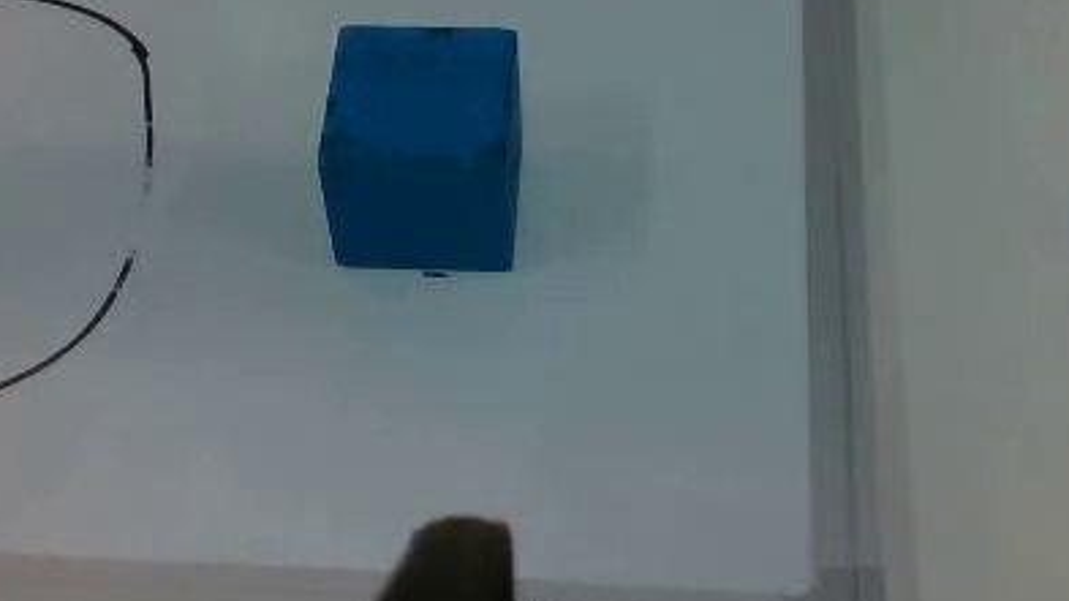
The width across the blue cube works out to 5 cm.
